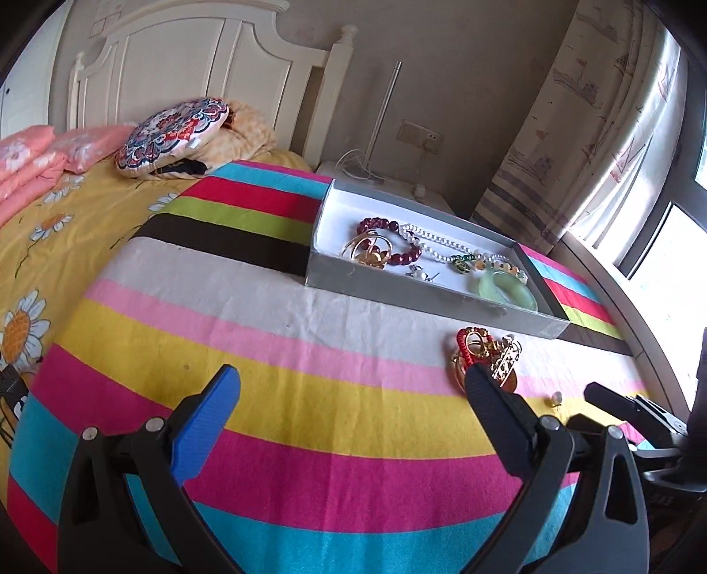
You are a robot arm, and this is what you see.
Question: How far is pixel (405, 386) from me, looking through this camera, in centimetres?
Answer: Depth: 16.7 centimetres.

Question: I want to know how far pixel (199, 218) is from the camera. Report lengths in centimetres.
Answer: The camera is 23.8 centimetres from pixel (199, 218).

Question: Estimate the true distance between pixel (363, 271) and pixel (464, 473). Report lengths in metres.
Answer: It's about 0.155 metres.

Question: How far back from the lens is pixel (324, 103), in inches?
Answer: Pixel (324, 103) sits about 31.5 inches away.

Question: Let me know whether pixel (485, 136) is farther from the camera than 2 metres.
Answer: No.

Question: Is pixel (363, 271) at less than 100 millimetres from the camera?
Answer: No.

